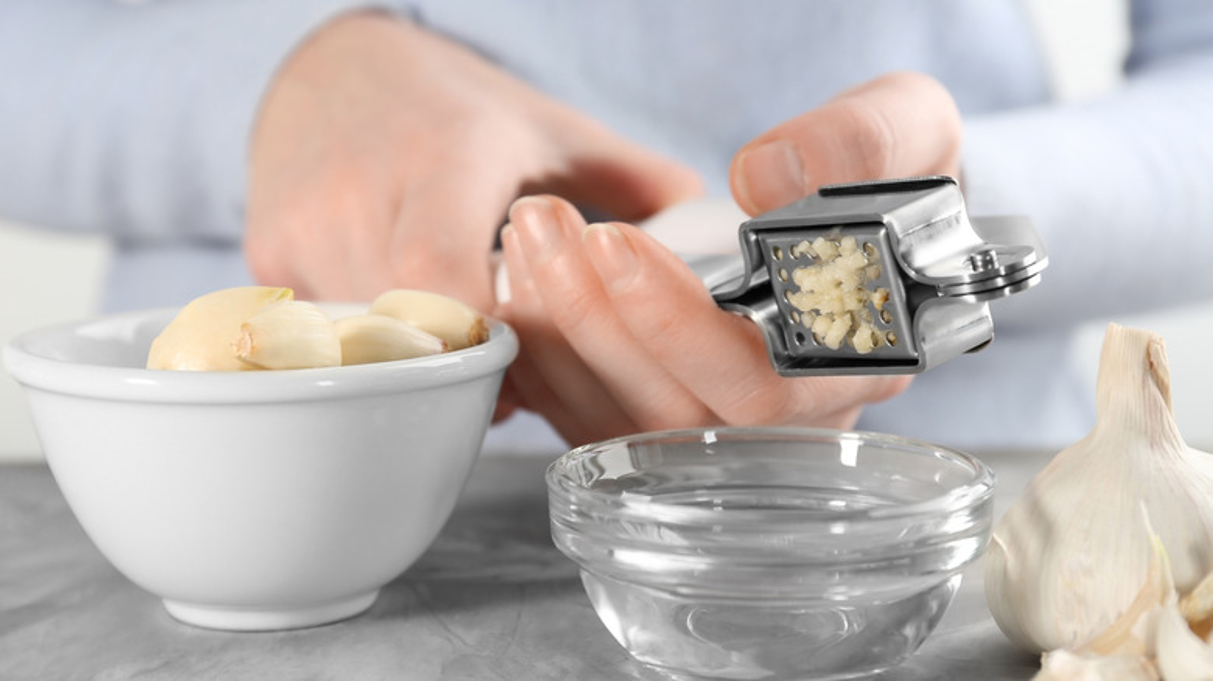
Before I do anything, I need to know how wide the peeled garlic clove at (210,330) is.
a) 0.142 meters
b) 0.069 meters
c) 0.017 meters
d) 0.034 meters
c)
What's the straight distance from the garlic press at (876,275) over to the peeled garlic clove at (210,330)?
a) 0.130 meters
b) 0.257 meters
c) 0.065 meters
a)
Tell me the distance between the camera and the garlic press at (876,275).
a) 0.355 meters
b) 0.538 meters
a)
